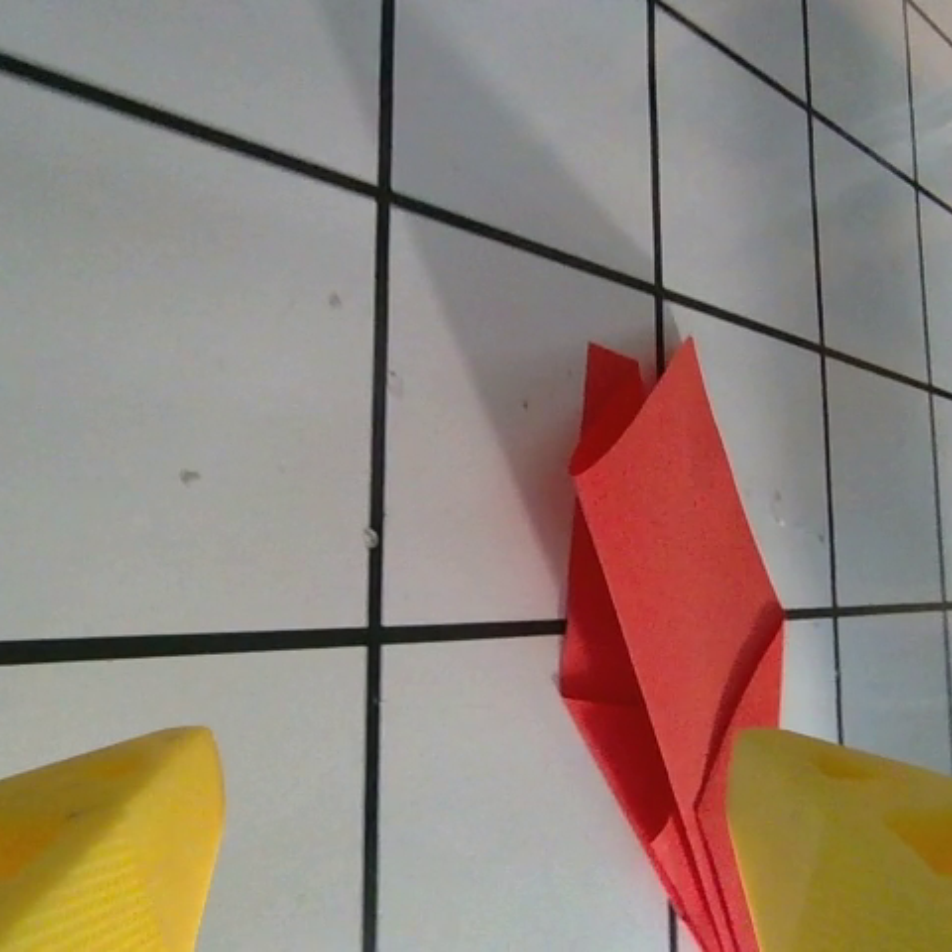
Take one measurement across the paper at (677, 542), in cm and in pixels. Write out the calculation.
Actual size ≈ 15.2 cm
Edges: (659, 874), (688, 344)
Apparent size = sqrt((688 - 659)^2 + (874 - 344)^2) = 531 px
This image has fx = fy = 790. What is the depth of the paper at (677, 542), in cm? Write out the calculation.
Depth = focal length * actual size / apparent size = 790 * 15.2 / 531 = 22.6 cm
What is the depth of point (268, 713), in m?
0.153
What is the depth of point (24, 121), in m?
0.135
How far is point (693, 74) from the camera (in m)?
0.264
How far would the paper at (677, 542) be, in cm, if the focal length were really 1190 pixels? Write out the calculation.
Depth = focal length * actual size / apparent size = 1190 * 15.2 / 531 = 34.1 cm
